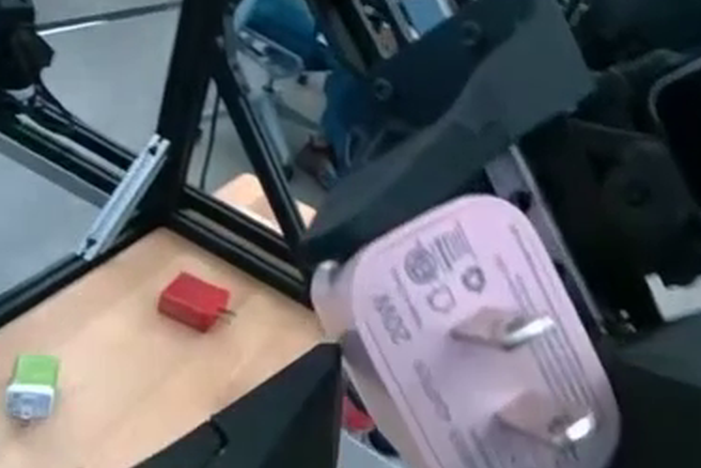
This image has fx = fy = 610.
How far is the red charger block at pixel (192, 303) from me, looking through this camera in centimeters? Round it. Just the number. 62
Would a ruler show the red charger block at pixel (192, 303) as wider than 10cm? True or false? false
